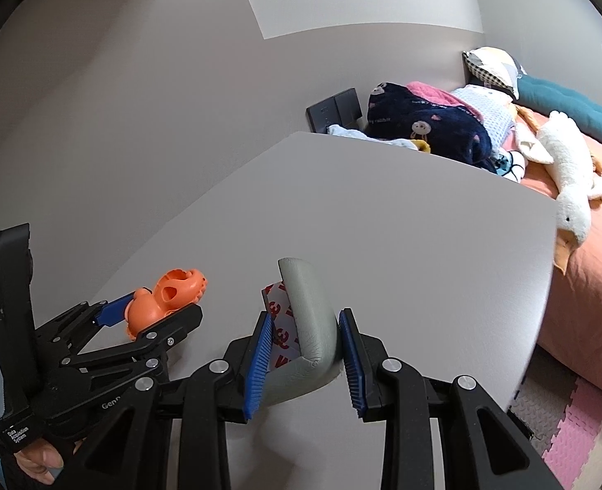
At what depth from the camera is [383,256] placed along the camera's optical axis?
0.223 meters

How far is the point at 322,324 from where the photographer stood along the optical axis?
10.4 centimetres

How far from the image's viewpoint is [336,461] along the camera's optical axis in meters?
0.118

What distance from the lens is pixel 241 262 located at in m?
0.273

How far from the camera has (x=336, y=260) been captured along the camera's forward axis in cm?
23.6

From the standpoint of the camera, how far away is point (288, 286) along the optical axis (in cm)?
11.9

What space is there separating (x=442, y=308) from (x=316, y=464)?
0.147 metres

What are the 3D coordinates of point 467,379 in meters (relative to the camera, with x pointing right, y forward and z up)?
(0.053, 0.059, -0.042)

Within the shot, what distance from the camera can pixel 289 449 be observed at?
132 millimetres

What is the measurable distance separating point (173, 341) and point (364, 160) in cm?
32.8

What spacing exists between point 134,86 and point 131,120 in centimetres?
5.5

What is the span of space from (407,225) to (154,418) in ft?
0.823

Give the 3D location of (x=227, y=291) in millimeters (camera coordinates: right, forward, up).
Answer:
(-76, 250, -47)

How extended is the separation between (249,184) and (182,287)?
26.6cm

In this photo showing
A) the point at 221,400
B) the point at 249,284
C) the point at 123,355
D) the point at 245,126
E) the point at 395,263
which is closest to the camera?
the point at 221,400

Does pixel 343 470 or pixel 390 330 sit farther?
pixel 390 330

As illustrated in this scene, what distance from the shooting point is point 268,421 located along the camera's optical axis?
0.150m

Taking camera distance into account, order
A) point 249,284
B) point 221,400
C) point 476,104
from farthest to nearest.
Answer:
point 476,104 > point 249,284 > point 221,400

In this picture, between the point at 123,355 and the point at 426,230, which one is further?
the point at 426,230

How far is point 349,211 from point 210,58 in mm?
348

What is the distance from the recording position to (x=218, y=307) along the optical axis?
0.782 ft

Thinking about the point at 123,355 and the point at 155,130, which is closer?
the point at 123,355

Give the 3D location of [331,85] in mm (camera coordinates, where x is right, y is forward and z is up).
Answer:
(71, 510, 376)
